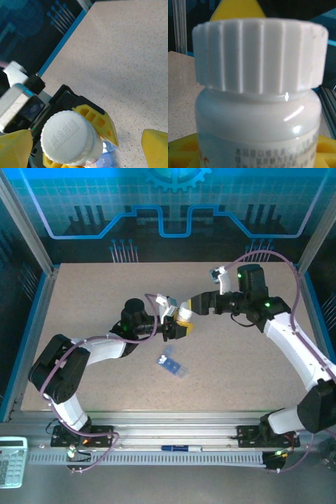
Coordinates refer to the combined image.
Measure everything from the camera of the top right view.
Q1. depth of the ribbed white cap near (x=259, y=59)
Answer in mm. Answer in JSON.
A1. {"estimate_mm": 46}

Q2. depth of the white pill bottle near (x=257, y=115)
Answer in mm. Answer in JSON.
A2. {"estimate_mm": 48}

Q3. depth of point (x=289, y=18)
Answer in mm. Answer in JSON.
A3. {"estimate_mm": 125}

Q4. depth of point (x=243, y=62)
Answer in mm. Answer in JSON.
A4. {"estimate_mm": 47}

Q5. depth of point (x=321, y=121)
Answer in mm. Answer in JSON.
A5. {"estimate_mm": 439}

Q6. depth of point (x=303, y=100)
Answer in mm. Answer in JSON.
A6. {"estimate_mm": 55}

